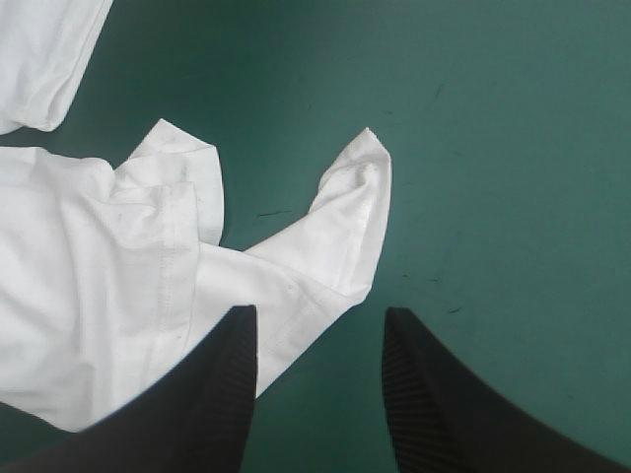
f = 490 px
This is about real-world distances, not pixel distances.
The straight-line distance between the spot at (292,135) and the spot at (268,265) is 9.1 cm.
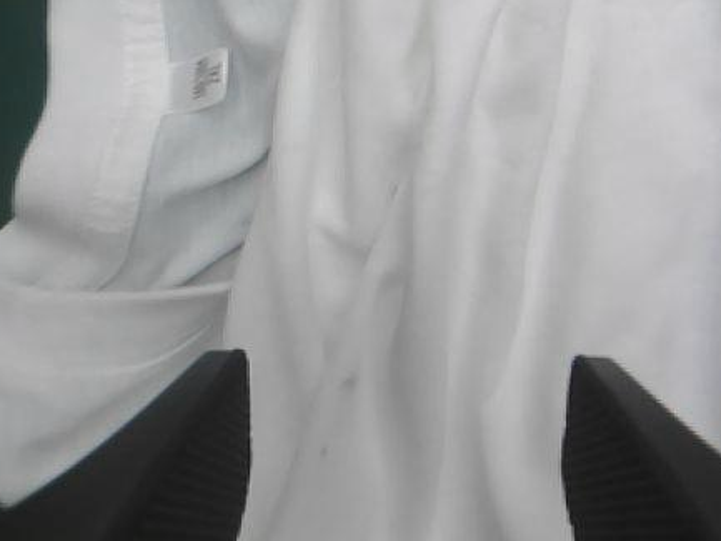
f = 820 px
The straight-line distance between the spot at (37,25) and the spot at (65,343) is 8.0 cm.
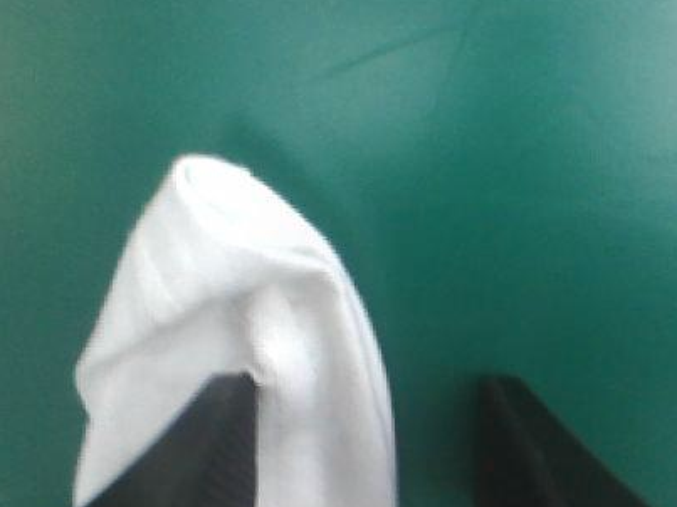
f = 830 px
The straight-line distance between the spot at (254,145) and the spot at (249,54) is 1.2 cm.
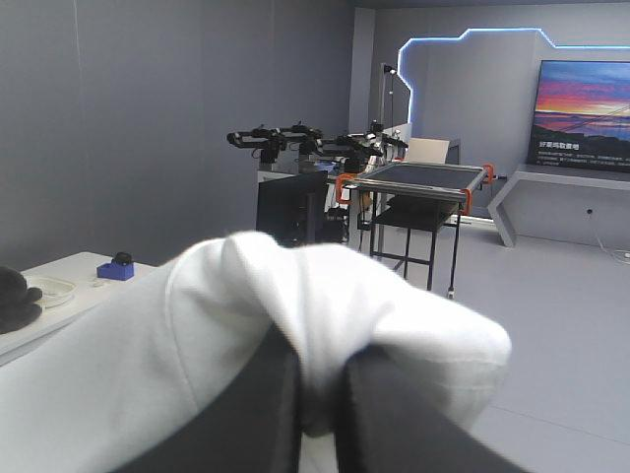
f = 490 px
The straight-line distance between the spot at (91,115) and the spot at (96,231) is 59.6 cm.
